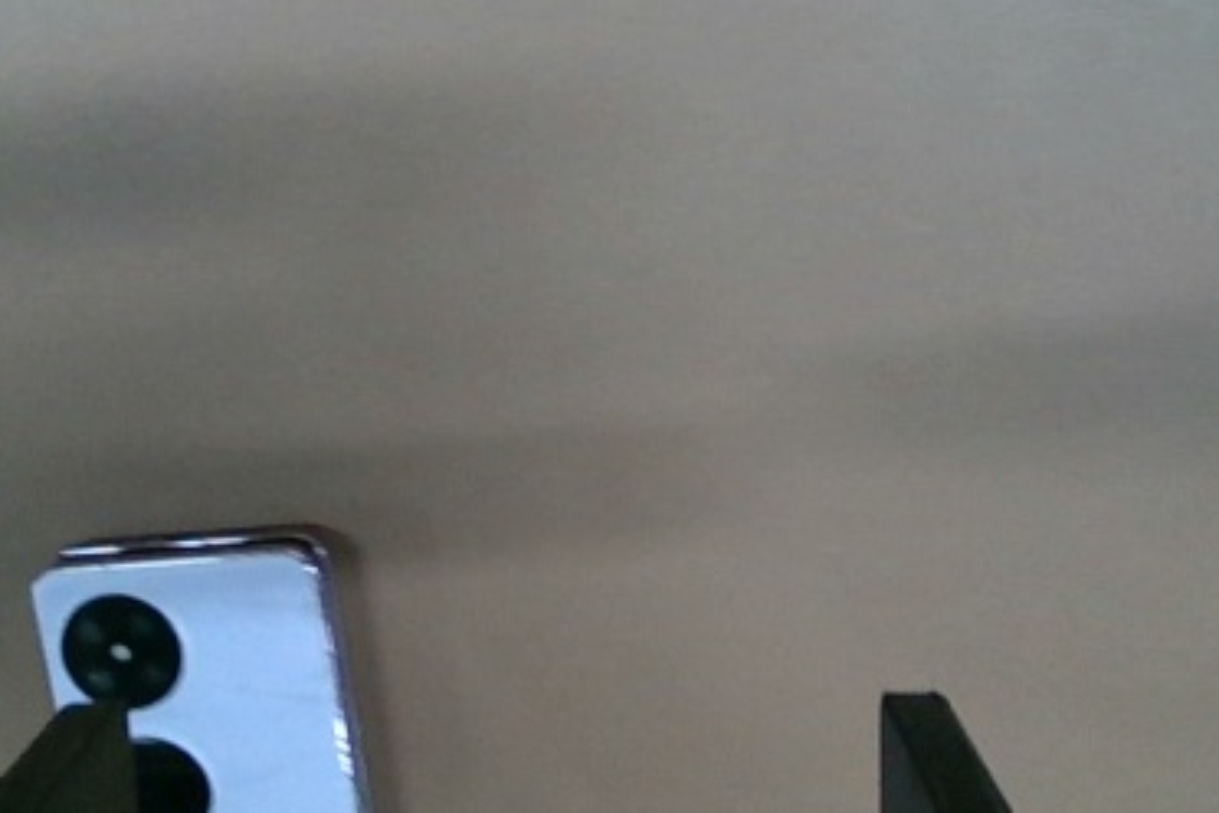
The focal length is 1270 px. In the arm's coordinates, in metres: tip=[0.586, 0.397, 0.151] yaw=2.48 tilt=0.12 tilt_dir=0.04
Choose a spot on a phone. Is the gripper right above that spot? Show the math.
Phone: at (208, 713)
Where the gripper would land: (595, 393)
Gap right in the picture ≈ -0.093 m
Gap up in the picture ≈ -0.075 m
Picture right, in the arm's axes = (cos(yaw), sin(yaw)) = (cos(2.48), sin(2.48)) = (-0.789, 0.614)
Picture up, in the arm's axes = (-sin(yaw), cos(yaw)) = (-0.614, -0.789)
Move = gap right · picture right + gap up · picture up = -0.093 · (-0.789, 0.614) + (-0.075) · (-0.614, -0.789) = (0.119, 0.002) m
Target = tip + move = (0.586, 0.397) + (0.119, 0.002) = (0.705, 0.399) m
Length of the move = √(0.119² + 0.002²) = 0.119 m
Lined up (within 0.02 m)? 0.119 ≥ 0.02, so no
